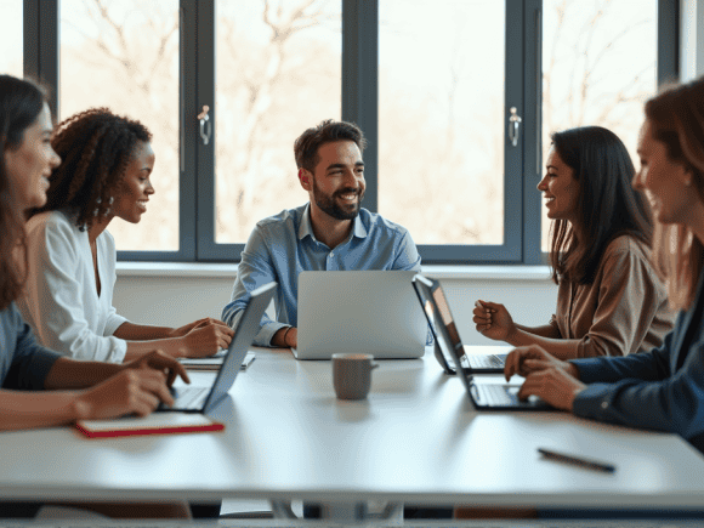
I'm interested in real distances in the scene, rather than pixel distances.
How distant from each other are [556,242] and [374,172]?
157 cm

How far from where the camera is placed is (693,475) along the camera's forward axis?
1051mm

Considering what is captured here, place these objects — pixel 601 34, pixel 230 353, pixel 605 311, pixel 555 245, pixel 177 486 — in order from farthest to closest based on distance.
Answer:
pixel 601 34 → pixel 555 245 → pixel 605 311 → pixel 230 353 → pixel 177 486

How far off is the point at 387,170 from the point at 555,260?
1623 mm

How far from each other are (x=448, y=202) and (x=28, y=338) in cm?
260

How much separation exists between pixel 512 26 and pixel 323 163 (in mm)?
1420

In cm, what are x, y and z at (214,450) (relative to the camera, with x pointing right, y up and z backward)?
(-20, -27, -115)

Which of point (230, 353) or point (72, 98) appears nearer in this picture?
point (230, 353)

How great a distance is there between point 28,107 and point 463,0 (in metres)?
2.83

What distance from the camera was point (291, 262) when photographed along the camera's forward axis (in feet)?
8.93

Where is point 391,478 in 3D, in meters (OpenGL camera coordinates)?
(0.05, -0.28, -1.03)

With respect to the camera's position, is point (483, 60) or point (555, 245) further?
point (483, 60)

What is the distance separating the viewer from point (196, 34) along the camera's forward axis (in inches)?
151

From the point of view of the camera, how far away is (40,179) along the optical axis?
1.50 metres

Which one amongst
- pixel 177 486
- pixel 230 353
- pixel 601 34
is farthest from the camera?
pixel 601 34

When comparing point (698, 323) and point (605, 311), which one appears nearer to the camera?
point (698, 323)

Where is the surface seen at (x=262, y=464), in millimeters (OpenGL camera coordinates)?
(-121, -272, -1092)

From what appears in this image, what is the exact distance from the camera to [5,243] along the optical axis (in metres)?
1.37

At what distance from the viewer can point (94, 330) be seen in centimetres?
217

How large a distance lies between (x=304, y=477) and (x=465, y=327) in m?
2.71

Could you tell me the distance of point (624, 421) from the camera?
1296 millimetres

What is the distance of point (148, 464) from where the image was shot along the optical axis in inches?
42.5

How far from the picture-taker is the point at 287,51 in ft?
12.6
